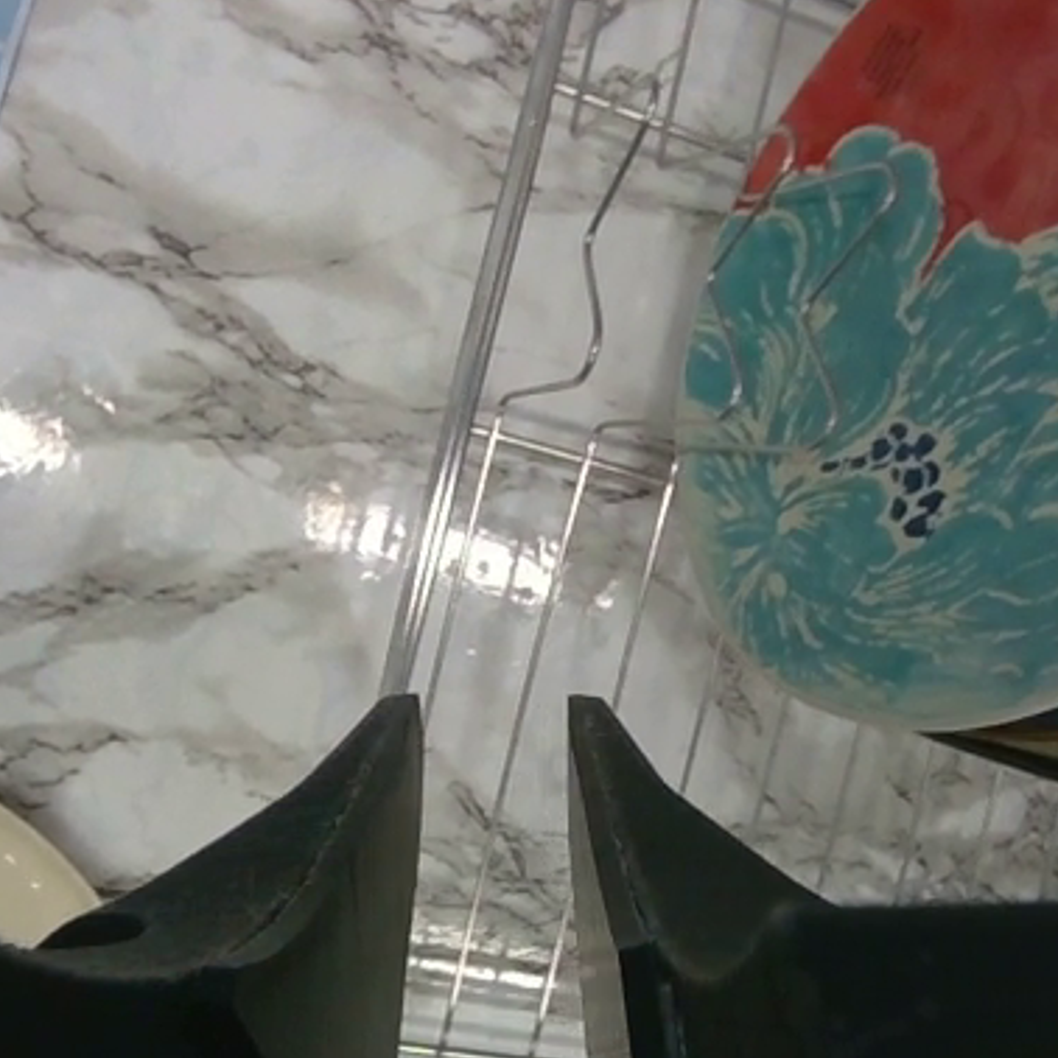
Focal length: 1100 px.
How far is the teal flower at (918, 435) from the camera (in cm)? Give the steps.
True size ≈ 12.9 cm
Endpoints: (830, 706), (986, 229)
Size in pixels = √((986 − 830)² + (706 − 229)²) = 502 px
Distance from the camera = focal length × true size / size in pixels = 1100 × 12.9 / 502 = 28.3 cm
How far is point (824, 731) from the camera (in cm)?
40.0
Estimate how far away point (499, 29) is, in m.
0.354
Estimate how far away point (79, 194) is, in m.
0.325
